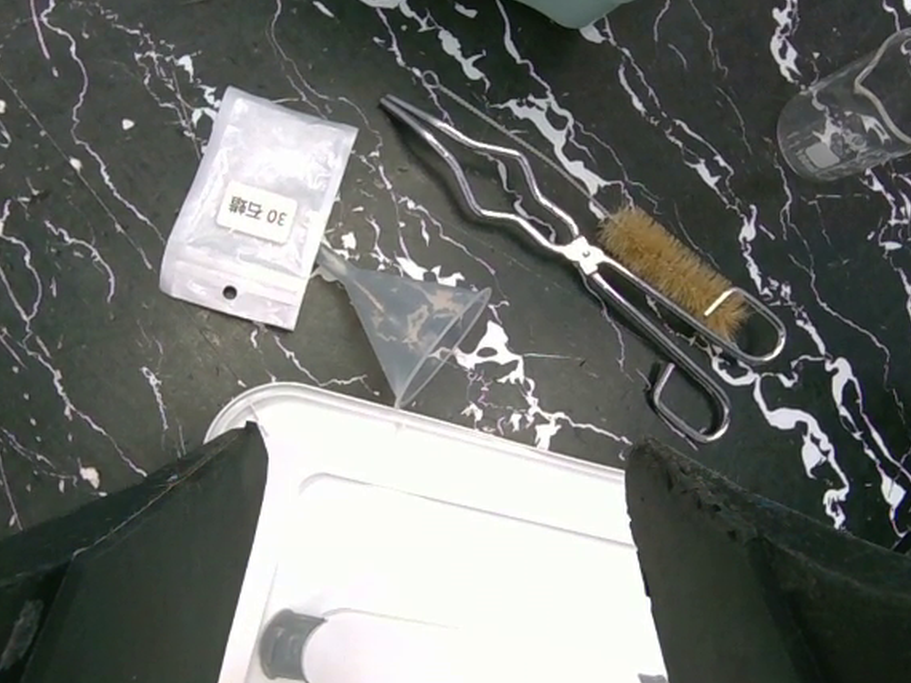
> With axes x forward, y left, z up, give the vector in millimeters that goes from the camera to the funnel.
(306, 14, 20)
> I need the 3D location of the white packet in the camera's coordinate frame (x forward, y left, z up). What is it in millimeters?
(288, 83, 61)
